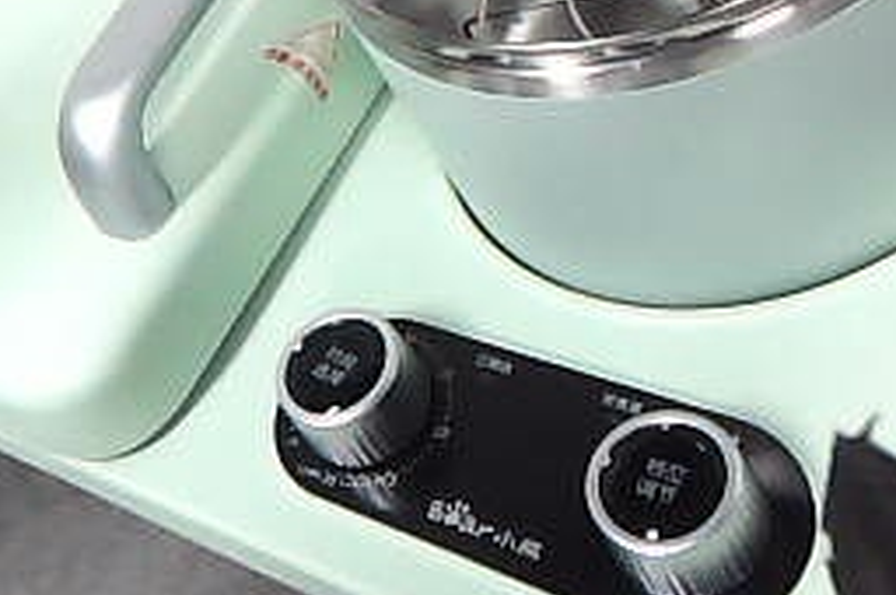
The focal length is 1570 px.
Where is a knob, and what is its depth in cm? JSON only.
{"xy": [355, 383], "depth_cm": 36.8}
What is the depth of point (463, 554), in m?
0.350
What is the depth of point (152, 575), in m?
0.452
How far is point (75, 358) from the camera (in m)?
0.398
